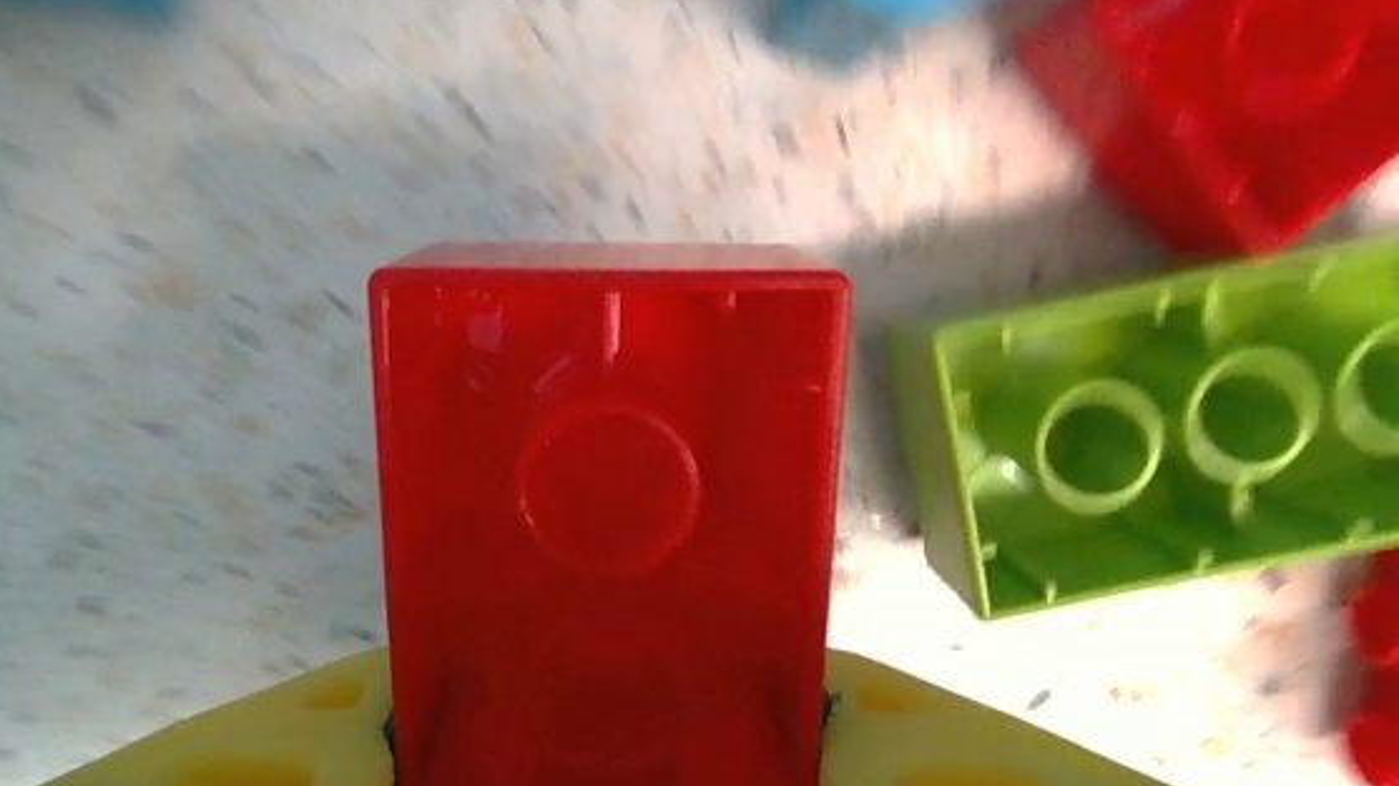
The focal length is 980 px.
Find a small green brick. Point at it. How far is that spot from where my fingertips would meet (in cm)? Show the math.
Where the fingertips would meet: at (608, 706), depth ≈ 9.3 cm
Small green brick: at (1179, 425), depth ≈ 10.0 cm
Ahead = object depth - fingertip depth = 10.0 - 9.3 = 0.7 cm
Right of the fingertips ≈ 5.9 cm
Down from the fingertips ≈ -2.6 cm
Straight-line distance = √(ahead² + right² + down²) = √(0.7² + 5.9² + (-2.6)²) = 6.5 cm
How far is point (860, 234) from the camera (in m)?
0.121
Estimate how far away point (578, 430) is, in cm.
6.2
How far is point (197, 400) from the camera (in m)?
0.125
